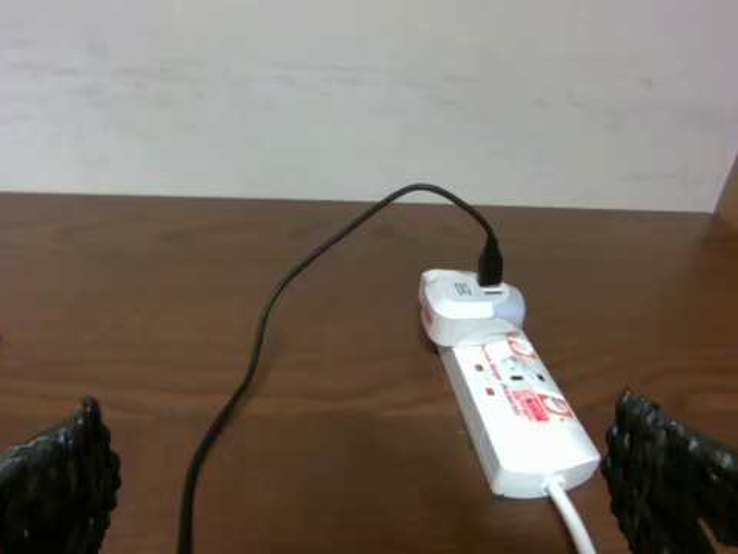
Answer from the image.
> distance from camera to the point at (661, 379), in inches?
15.0 in
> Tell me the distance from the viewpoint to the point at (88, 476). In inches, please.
3.5 in
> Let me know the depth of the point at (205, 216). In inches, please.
22.2 in
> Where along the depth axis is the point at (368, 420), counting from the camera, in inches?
12.8 in
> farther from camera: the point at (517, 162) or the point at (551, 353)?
The point at (517, 162)
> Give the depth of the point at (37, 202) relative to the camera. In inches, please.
22.2 in
